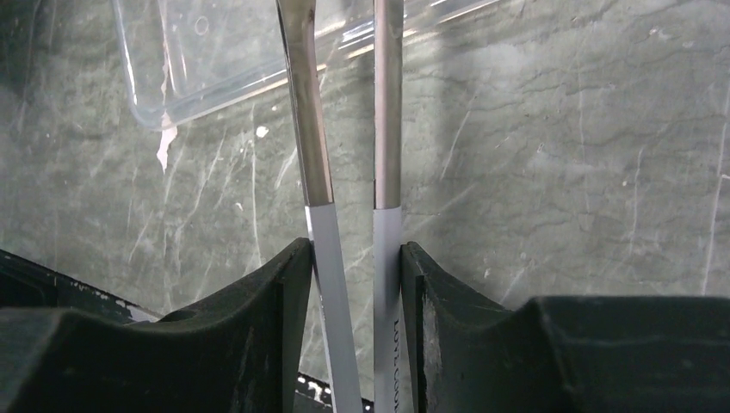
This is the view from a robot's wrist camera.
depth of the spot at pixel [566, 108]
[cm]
Approximately 14.4 cm
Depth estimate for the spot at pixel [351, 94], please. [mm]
Approximately 184 mm
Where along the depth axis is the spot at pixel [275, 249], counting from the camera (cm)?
Approximately 21.4 cm
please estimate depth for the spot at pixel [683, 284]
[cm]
Approximately 13.2 cm
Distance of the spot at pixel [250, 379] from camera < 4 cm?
No
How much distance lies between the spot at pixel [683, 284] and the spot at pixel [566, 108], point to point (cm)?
Approximately 7.6 cm
